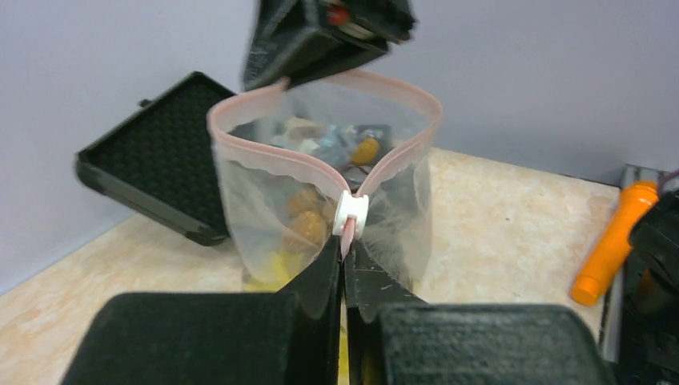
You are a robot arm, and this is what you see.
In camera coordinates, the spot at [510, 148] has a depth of 692 millimetres.
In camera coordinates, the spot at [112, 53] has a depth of 563 millimetres.
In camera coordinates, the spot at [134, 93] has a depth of 607 millimetres.
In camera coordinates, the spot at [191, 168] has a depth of 540 millimetres.
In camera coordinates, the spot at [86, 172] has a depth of 429 millimetres.
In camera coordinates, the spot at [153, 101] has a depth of 554 millimetres.
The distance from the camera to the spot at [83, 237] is 593 millimetres.
